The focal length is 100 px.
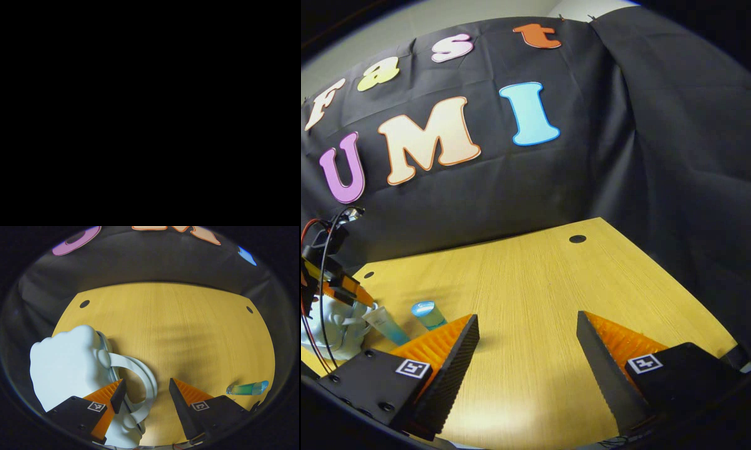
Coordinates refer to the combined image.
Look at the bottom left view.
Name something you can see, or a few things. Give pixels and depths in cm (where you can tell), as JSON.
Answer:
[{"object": "pale blue cloud-shaped plastic suitcase", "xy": [66, 366], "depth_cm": 11.1}, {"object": "clear blue-green plastic tube", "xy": [246, 388]}, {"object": "yellow wooden table", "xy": [181, 328], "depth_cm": 27.2}]

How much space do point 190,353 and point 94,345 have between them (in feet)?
0.721

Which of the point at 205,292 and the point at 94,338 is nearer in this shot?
the point at 94,338

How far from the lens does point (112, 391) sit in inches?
3.92

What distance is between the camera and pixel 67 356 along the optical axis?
11.7cm

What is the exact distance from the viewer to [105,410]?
0.058 metres

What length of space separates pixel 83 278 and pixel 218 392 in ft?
2.322

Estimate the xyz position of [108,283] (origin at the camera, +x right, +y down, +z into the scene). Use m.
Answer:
(-0.187, -0.292, 0.372)

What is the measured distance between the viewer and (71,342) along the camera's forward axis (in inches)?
4.99

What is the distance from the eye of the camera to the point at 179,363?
0.754 feet

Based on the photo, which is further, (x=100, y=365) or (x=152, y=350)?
(x=152, y=350)

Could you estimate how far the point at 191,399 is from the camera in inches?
3.06

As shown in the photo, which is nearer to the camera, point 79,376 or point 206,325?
point 79,376

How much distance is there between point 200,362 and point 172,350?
0.273ft

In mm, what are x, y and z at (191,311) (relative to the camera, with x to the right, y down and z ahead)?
(137, -99, 299)

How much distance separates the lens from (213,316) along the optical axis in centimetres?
28.8

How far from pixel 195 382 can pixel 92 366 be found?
22.9cm

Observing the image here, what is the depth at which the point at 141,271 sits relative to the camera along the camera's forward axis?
321mm
